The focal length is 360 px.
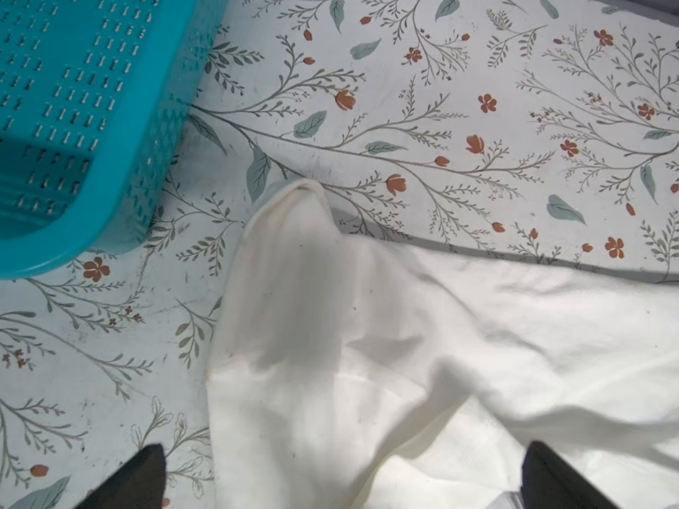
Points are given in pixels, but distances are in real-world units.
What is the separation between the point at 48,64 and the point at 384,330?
0.283 metres

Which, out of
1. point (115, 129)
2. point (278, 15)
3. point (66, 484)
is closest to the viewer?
point (115, 129)

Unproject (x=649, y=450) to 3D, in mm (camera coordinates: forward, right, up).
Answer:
(229, 200, -119)

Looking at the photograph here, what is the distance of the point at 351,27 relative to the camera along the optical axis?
0.298m

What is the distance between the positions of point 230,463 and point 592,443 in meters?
0.222

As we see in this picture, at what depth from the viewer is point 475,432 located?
18.6cm

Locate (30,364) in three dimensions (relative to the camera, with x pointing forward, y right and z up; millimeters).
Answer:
(202, -173, -58)

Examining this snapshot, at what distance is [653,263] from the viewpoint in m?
0.271

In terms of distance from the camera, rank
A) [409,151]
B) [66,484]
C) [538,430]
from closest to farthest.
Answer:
[66,484]
[538,430]
[409,151]

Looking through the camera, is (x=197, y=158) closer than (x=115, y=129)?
No

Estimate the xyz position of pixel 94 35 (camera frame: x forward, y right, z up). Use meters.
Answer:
(0.262, -0.176, 0.147)

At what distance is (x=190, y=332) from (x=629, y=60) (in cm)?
42.4

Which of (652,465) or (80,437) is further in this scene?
(652,465)

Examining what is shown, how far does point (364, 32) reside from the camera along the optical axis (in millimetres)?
298

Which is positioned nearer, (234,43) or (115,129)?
(115,129)

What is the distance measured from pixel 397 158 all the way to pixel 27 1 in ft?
0.946

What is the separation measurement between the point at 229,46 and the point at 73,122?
120 millimetres

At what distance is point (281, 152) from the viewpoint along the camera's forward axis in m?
0.258

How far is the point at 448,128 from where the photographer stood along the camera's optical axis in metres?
0.282

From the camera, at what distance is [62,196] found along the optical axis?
0.227 meters

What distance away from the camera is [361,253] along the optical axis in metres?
0.230

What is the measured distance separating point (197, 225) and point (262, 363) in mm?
98

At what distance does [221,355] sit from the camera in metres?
0.195
